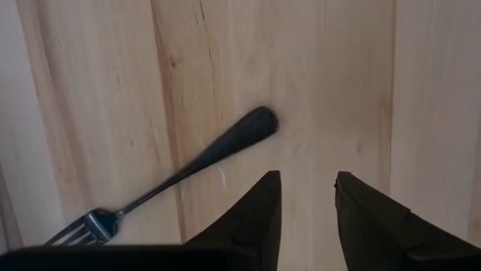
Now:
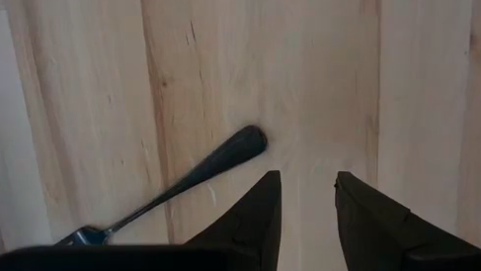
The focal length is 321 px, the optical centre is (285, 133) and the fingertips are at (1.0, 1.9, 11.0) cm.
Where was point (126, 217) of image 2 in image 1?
[137, 199]
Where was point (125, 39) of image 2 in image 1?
[133, 18]
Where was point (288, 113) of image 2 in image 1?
[300, 94]
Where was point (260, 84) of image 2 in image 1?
[271, 64]
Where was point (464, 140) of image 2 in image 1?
out of view
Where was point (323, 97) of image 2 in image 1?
[335, 77]
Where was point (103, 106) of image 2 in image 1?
[111, 87]
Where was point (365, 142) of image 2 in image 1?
[378, 124]
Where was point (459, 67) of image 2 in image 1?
[478, 46]
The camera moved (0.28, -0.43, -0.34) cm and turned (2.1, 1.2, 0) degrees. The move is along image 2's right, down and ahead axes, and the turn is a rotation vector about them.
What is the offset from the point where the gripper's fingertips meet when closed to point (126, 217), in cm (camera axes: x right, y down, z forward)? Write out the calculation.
In image 1: (137, 199)
Lens distortion: small
Without the rotation = (137, 199) rotated by (-2.1, -1.2, 0) degrees = (127, 212)
Parallax in y = 212 - 217 = -5 px, too small to triangulate
Estimated depth ≈ 22.0 cm
Right of the camera = (x - centre x) * depth / focal length = (126 - 285) * 22.0 / 321 = -10.9 cm
Down from the camera = (y - centre y) * depth / focal length = (217 - 133) * 22.0 / 321 = 5.8 cm
Offset = (right, down, depth) - fingertips = (-10.9, 5.8, 22.0) - (1.0, 1.9, 11.0) = (-11.9, 3.9, 11.0) cm
Between the fingers? no
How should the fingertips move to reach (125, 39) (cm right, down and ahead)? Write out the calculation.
In image 1: (133, 18)
Lens distortion: small
Without the rotation = (133, 18) rotated by (-2.1, -1.2, 0) degrees = (127, 30)
Parallax in y = 30 - 39 = -9 px, too small to triangulate
Estimated depth ≈ 19.7 cm
Right of the camera ≈ -9.9 cm
Down from the camera ≈ -5.9 cm
Offset = (right, down, depth) - fingertips = (-9.9, -5.9, 19.7) - (1.0, 1.9, 11.0) = (-10.9, -7.8, 8.7) cm
Between the fingers? no
